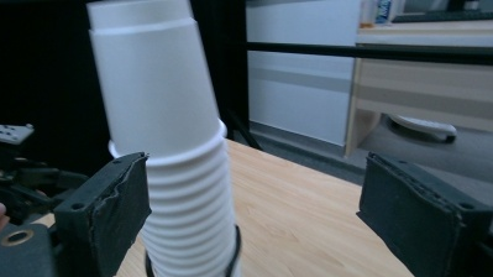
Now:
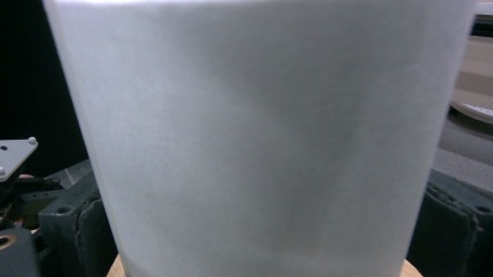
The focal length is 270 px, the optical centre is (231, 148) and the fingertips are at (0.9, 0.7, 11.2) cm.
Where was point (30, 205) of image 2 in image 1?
[28, 175]
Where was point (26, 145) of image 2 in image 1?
[25, 129]
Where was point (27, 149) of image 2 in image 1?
[27, 131]
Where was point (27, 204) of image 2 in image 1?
[26, 174]
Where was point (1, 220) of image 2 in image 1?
[12, 178]
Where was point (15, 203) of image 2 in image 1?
[18, 172]
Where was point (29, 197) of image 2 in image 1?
[26, 170]
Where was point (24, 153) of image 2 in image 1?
[25, 133]
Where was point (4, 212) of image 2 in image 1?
[13, 174]
